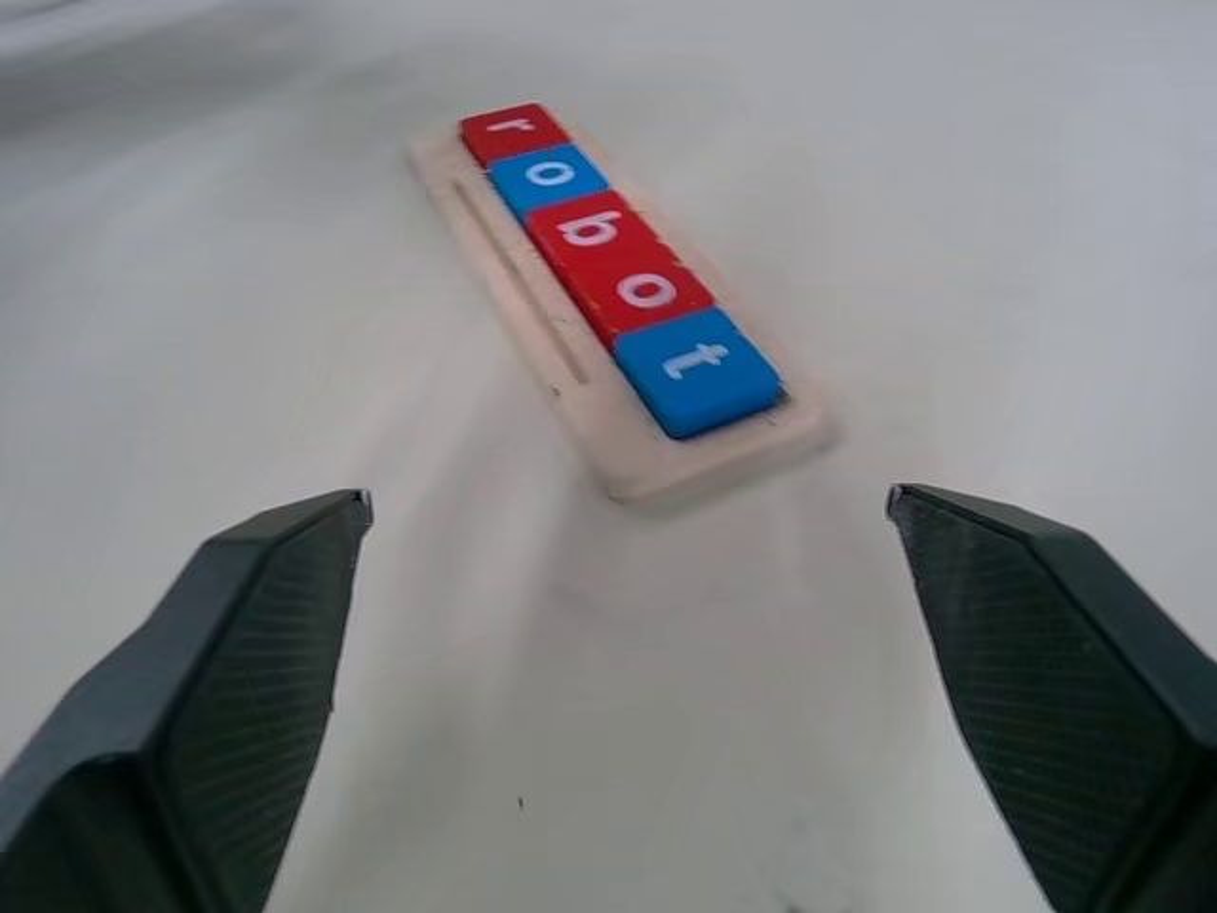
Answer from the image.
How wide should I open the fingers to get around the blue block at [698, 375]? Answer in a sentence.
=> A gripper closing on the blue block at [698, 375] needs an opening of about 0.031 m.
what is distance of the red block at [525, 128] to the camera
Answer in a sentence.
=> The distance between the lens and the red block at [525, 128] is 0.259 m.
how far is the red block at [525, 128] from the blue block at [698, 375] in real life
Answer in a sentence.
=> The real-world distance between the blue block at [698, 375] and the red block at [525, 128] is approximately 0.133 m.
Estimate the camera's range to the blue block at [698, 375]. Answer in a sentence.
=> The depth at the blue block at [698, 375] is 0.179 m.
